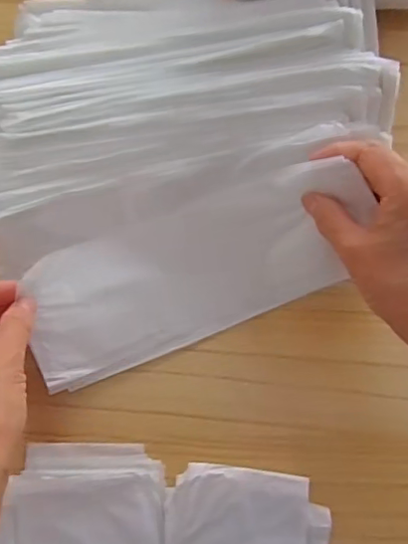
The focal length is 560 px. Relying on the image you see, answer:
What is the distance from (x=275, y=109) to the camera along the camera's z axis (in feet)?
1.21

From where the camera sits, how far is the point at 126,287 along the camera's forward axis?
37.4 centimetres

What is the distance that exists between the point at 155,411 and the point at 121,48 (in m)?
0.26

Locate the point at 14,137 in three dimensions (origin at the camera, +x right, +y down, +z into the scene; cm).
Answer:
(-12.5, -8.9, 35.3)

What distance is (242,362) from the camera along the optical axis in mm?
397

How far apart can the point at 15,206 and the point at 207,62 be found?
0.16 meters

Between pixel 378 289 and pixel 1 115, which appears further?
pixel 1 115

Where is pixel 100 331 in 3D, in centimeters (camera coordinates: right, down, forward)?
(-7.0, 3.9, 36.9)

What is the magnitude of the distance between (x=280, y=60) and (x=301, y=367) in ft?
0.70

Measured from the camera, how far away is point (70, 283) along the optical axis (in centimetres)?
36.0

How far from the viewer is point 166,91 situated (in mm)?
364

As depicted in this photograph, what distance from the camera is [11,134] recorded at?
35.2 centimetres

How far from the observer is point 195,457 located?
368 mm

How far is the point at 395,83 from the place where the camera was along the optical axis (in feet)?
1.21

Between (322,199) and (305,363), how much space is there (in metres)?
0.12

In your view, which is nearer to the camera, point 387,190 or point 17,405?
point 17,405

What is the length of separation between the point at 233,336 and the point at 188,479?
101 mm

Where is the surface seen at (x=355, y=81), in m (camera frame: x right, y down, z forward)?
(0.098, -0.126, 0.365)

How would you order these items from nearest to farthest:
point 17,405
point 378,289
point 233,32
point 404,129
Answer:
point 17,405 → point 378,289 → point 233,32 → point 404,129

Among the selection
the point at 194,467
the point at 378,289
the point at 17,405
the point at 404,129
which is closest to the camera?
the point at 17,405

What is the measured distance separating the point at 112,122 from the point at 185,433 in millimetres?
211

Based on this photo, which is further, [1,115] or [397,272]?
[1,115]

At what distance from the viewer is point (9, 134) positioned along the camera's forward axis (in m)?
0.35
